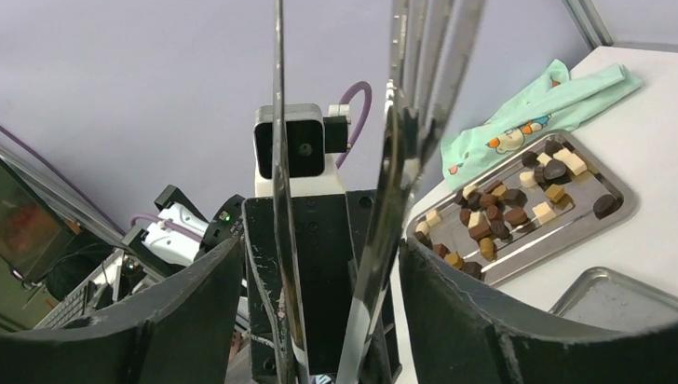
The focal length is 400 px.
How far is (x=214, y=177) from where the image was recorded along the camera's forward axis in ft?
2.801

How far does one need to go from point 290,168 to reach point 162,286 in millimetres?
169

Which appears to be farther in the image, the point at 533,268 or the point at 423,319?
the point at 533,268

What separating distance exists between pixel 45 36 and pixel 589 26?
103.6cm

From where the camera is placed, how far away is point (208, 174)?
84.9 centimetres

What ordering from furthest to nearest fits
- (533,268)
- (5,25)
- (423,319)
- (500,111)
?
(500,111) → (5,25) → (533,268) → (423,319)

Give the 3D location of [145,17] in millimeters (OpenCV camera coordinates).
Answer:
(-347, -313, 710)

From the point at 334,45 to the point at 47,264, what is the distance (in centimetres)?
72.7

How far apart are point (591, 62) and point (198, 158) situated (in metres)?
0.816

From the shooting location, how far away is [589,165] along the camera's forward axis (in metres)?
0.633

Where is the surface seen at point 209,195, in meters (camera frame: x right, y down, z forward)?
(-0.284, 0.007, 0.867)

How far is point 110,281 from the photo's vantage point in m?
0.810

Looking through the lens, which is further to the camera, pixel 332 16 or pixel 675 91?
pixel 332 16

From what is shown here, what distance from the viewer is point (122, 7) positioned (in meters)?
0.699

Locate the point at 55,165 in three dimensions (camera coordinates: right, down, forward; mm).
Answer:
(-576, -54, 791)

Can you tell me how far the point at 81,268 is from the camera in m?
0.999

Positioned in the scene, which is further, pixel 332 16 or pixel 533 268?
pixel 332 16

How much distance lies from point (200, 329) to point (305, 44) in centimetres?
75.2

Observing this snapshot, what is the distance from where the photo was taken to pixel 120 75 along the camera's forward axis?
0.742 metres

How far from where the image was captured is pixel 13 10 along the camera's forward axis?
2.210ft

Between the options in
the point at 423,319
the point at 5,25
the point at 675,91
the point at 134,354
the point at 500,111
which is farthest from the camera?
the point at 500,111

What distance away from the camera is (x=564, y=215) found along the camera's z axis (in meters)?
0.611

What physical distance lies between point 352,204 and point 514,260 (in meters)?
0.478
